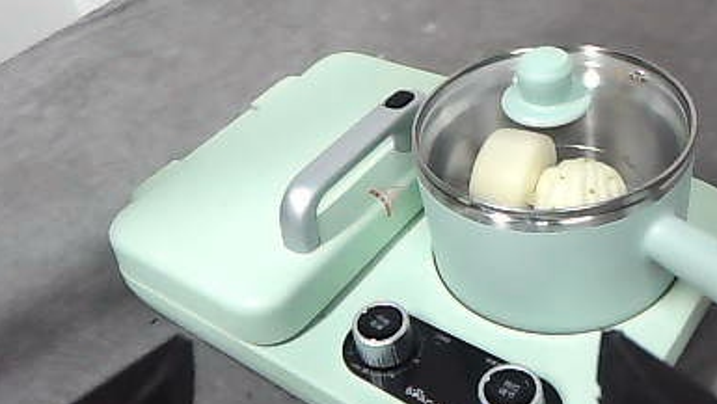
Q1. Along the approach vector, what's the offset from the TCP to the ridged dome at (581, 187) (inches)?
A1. 12.8 inches

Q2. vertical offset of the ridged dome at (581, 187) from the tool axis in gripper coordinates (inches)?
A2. 4.4 inches down

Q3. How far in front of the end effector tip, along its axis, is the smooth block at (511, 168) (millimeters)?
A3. 349 millimeters

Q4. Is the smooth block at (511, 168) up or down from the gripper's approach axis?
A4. Down

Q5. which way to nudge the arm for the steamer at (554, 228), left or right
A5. Right

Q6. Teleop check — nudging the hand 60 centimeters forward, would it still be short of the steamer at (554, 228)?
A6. Nope

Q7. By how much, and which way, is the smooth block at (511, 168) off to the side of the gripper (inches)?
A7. 2.7 inches to the right

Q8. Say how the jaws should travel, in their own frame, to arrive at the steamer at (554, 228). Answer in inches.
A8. 3.2 inches to the right, then 4.5 inches down, then 10.9 inches forward

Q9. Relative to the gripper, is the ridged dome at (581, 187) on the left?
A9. Nope

